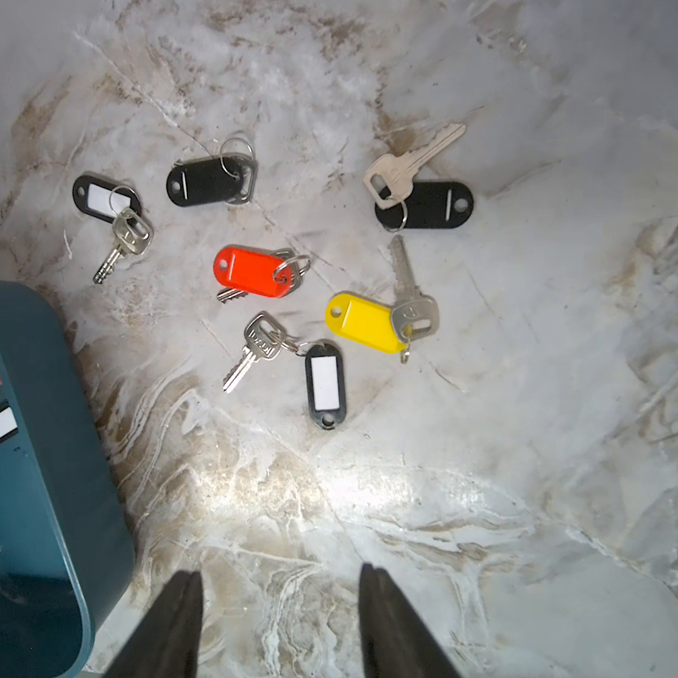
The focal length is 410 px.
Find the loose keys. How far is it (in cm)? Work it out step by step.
Location: (256, 272)
Edges: (215, 274), (308, 269)
Size in the image = √((308 - 215)² + (274 - 269)²) = 93 px
Physical size ≈ 5.6 cm
Depth = focal length × physical size / size in the image = 410 × 5.6 / 93 = 24.7 cm
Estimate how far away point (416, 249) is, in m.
0.219
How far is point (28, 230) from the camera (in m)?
0.279
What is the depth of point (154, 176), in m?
0.250
